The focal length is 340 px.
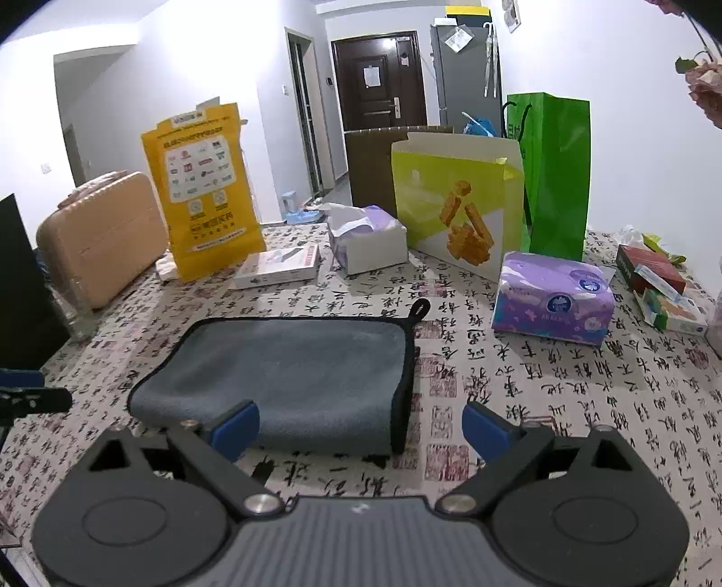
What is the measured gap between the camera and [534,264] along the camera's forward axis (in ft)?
1.108

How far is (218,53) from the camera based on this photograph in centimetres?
195.4

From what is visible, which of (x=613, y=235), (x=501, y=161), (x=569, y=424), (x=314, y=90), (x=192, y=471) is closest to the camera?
(x=192, y=471)

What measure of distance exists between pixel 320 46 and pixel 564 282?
4.711 m

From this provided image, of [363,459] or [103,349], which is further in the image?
[103,349]

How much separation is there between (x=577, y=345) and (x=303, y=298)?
363mm

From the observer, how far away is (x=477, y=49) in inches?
78.01

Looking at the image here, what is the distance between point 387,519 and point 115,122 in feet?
13.756

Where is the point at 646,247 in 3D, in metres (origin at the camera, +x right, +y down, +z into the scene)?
(0.527, -0.145, 0.442)

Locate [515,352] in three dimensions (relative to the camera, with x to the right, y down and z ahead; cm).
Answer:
(16.1, 2.8, 32.9)

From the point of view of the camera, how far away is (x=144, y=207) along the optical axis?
634mm

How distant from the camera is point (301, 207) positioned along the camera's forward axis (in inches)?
128.39

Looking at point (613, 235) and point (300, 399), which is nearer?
point (300, 399)

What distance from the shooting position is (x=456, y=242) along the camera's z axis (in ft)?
1.532

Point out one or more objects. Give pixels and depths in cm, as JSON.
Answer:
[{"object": "purple tissue pack", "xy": [553, 305], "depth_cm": 30.8}]

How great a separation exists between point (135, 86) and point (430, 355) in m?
3.836

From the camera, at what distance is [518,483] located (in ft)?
0.210

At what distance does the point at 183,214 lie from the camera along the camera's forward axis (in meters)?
0.493
